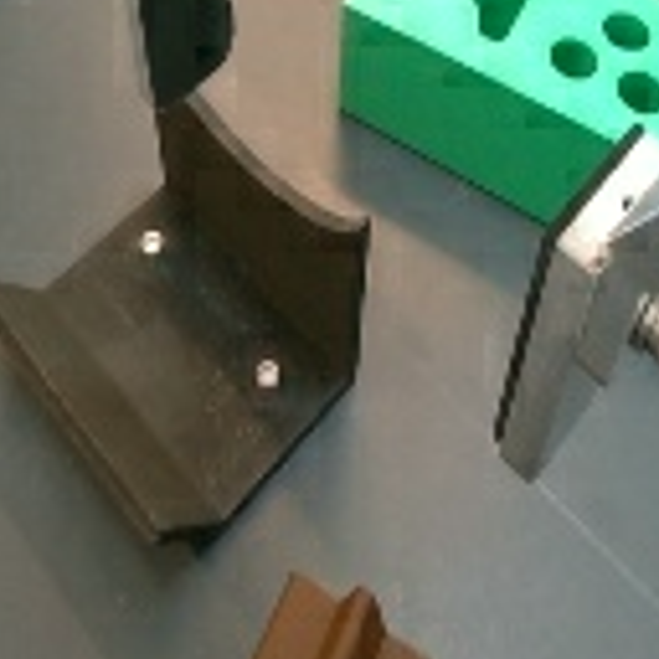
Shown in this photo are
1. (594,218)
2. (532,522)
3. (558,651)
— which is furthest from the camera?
(532,522)

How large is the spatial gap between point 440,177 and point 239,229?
0.112 meters

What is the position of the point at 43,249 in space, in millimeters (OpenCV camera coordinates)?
(-133, -28, 371)

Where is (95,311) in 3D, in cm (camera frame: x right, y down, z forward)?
(-10.2, -0.6, 34.7)

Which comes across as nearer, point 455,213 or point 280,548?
point 280,548

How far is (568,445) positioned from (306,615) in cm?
13.4

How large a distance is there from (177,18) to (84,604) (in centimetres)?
19.3

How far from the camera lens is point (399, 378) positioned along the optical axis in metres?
0.346

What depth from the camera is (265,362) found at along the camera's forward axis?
331 millimetres

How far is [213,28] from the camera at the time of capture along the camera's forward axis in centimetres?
16.4

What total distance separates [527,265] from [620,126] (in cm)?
6.1

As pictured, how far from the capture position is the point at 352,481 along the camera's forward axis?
322mm

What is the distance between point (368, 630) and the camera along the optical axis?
0.806 feet

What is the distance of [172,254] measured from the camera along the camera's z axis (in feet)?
1.192

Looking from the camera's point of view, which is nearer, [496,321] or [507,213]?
[496,321]

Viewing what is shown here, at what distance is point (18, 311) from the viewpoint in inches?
12.56

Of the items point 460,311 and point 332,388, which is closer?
point 332,388

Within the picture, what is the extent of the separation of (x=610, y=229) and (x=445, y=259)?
0.263 meters

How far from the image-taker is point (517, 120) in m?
0.366

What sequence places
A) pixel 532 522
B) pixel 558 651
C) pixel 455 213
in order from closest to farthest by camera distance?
pixel 558 651 → pixel 532 522 → pixel 455 213

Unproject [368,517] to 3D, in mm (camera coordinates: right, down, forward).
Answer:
(15, 56, 315)

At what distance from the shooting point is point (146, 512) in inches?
10.69

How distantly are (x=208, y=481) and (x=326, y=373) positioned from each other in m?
0.061
